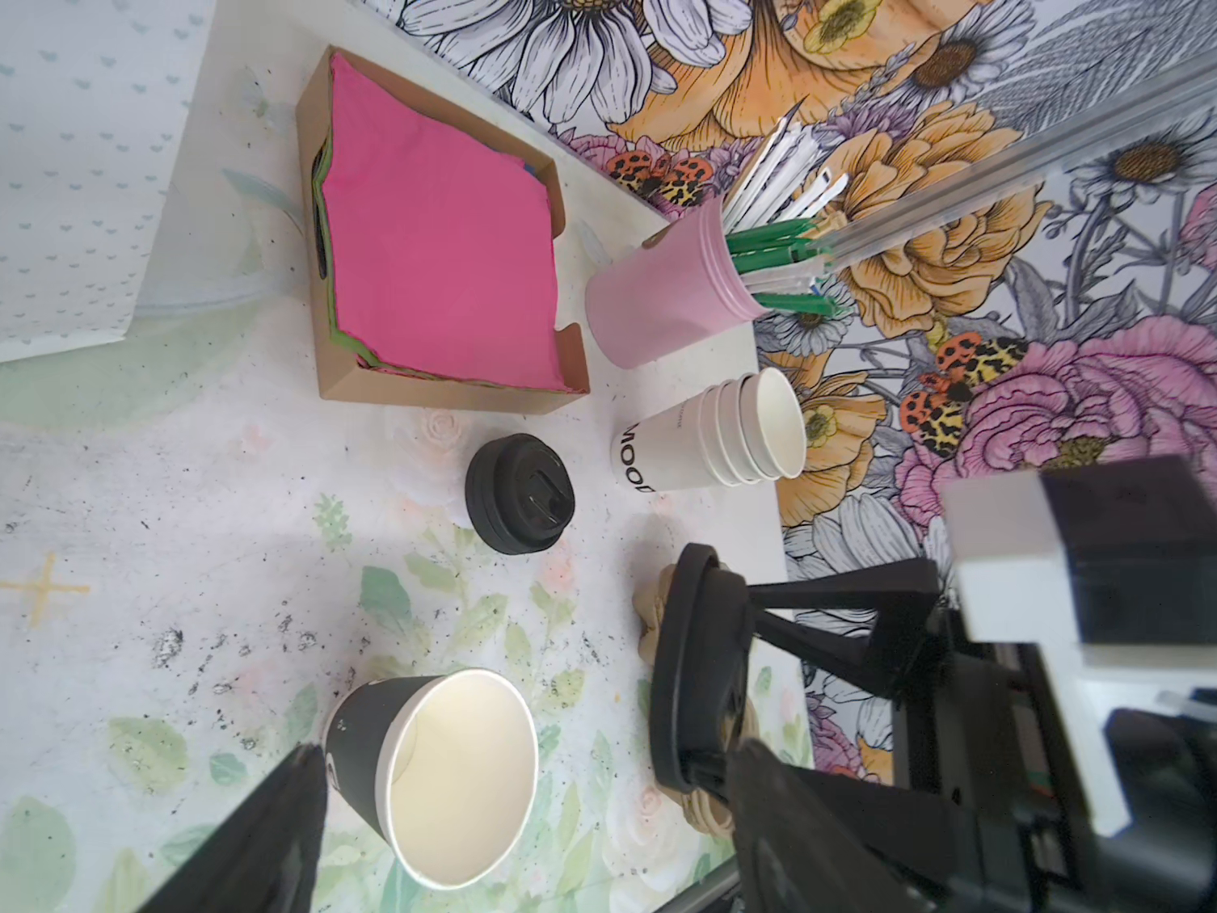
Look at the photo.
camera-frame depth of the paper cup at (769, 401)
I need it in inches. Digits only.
17.3
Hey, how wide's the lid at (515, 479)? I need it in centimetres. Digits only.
8.7
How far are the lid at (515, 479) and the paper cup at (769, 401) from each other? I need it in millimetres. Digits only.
216
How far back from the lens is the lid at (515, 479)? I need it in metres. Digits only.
0.403
